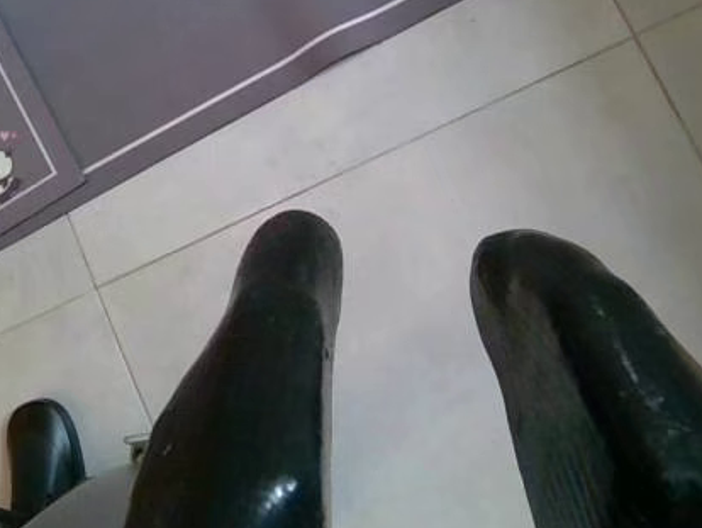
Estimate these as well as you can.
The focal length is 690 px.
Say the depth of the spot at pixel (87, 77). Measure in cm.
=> 65.8 cm
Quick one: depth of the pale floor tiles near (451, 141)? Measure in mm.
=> 646 mm
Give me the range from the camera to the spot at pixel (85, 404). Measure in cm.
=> 65.7 cm
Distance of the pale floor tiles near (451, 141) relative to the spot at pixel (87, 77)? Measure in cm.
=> 36.3 cm
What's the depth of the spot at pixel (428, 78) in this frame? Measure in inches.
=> 25.5 in
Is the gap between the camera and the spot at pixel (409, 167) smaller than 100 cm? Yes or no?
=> Yes
